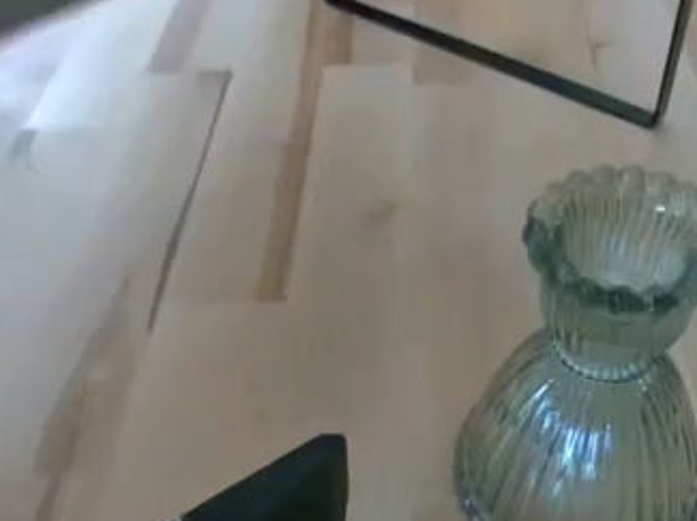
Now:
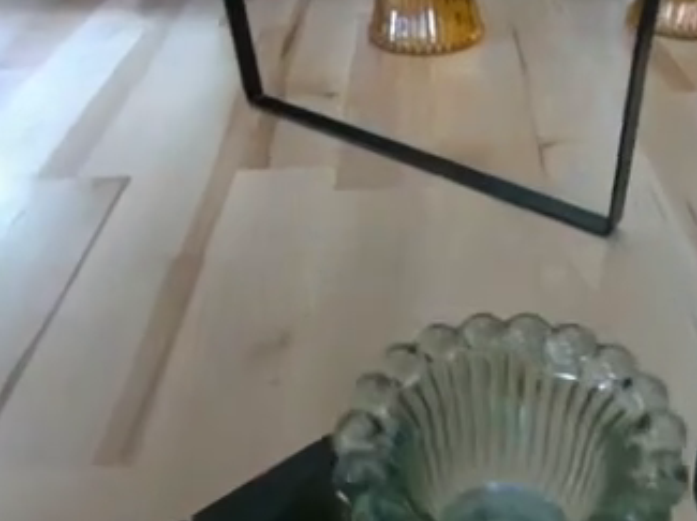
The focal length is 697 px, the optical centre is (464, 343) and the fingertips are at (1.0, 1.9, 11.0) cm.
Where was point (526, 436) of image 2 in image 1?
[631, 240]
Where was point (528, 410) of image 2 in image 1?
[633, 227]
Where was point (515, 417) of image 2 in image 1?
[625, 230]
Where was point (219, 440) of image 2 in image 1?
[350, 286]
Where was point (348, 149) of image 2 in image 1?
[420, 47]
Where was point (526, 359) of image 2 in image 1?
[633, 194]
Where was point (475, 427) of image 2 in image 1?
[600, 235]
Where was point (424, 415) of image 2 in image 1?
[570, 224]
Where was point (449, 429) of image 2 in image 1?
[585, 235]
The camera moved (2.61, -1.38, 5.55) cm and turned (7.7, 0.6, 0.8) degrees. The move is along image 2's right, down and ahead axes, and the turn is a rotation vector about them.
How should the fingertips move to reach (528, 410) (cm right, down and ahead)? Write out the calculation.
Match in image 1: (633, 227)
Lens distortion: small
Corrected for the turn = (633, 227) rotated by (-7.7, -0.6, -0.8) degrees = (622, 320)
Parallax in x = 622 − 528 = 94 px
Pixels from centre = 622 − 464 = 158 px
Depth = (focal length × move right − pixels from centre × move ahead) / parallax = (697 × 2.61 − 158 × 5.55) / 94 = (1819.17 − 876.9) / 94 = 942.27 / 94 = 10.0 cm
Right of the camera = (x − centre x) × depth / focal length = (528 − 464) × 10.0 / 697 = 0.9 cm
Down from the camera = (y − centre y) × depth / focal length = (410 − 343) × 10.0 / 697 = 1.0 cm
From the fingertips = (right, down, depth) − fingertips = (0.9, 1.0, 10.0) − (1.0, 1.9, 11.0) = (-0.1, -0.9, -1.0) cm
Between the fingers? maybe
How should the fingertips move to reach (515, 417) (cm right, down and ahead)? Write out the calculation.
Match in image 1: (625, 230)
Lens distortion: small
Corrected for the turn = (625, 230) rotated by (-7.7, -0.6, -0.8) degrees = (614, 323)
Parallax in x = 614 − 515 = 99 px
Pixels from centre = 614 − 464 = 150 px
Depth = (focal length × move right − pixels from centre × move ahead) / parallax = (697 × 2.61 − 150 × 5.55) / 99 = (1819.17 − 832.5) / 99 = 986.67 / 99 = 10.0 cm
Right of the camera = (x − centre x) × depth / focal length = (515 − 464) × 10.0 / 697 = 0.7 cm
Down from the camera = (y − centre y) × depth / focal length = (417 − 343) × 10.0 / 697 = 1.1 cm
From the fingertips = (right, down, depth) − fingertips = (0.7, 1.1, 10.0) − (1.0, 1.9, 11.0) = (-0.3, -0.8, -1.0) cm
Between the fingers? maybe
